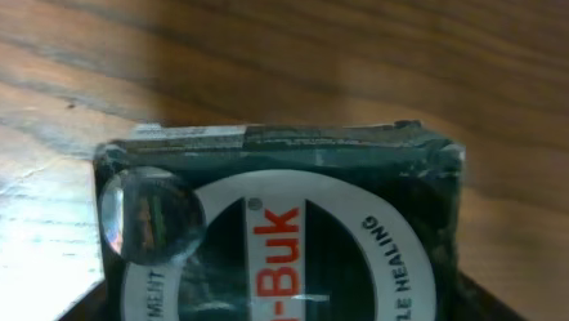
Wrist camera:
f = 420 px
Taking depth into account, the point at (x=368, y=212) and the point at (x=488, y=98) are 14.3cm apart.
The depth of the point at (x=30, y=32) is 12.5cm.
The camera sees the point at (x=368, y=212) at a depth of 6.9cm.
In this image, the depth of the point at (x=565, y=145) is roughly 20.5cm.
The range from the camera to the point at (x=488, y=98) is 18.5cm.
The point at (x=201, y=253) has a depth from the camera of 6.9cm.
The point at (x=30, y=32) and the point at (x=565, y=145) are 23.1cm apart.
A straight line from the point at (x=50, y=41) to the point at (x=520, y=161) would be 20.1cm long.
